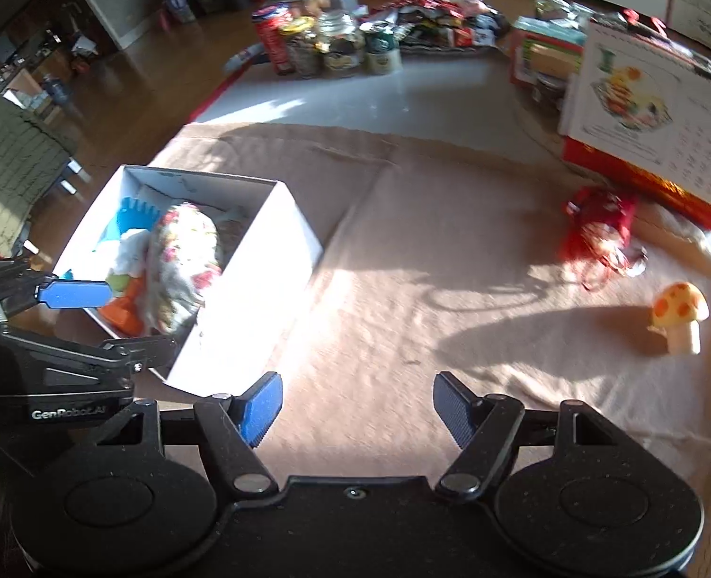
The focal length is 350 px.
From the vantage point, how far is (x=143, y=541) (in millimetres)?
36

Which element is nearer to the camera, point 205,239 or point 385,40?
point 205,239

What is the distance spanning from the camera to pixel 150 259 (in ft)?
0.815

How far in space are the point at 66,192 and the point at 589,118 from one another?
1.927 m

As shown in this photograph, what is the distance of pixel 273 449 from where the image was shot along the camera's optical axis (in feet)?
0.901

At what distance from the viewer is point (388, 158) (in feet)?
1.279

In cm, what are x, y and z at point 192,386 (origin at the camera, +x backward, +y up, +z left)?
(-23.1, -7.0, 11.9)

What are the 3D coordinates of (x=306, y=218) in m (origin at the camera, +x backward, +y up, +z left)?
(-0.375, 0.076, 0.053)

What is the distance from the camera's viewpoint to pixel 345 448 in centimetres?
26.3

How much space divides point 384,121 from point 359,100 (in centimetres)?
7.3

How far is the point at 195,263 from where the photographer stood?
0.742ft

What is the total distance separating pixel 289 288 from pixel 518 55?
38.1 centimetres

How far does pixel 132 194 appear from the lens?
1.285ft

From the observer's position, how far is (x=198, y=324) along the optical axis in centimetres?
22.0

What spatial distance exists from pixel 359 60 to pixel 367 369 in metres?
0.467

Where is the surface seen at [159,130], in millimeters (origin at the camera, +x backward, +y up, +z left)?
(-1201, 666, 818)

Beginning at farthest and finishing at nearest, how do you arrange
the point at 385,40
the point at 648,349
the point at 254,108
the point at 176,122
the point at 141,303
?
the point at 176,122 → the point at 254,108 → the point at 385,40 → the point at 141,303 → the point at 648,349

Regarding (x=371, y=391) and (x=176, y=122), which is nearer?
(x=371, y=391)

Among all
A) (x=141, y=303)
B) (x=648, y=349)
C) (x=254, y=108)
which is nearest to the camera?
(x=648, y=349)

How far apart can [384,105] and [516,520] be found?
496 mm

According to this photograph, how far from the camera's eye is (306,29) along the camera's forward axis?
44.8cm

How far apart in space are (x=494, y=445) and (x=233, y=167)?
48.2 centimetres

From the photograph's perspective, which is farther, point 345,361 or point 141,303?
point 141,303
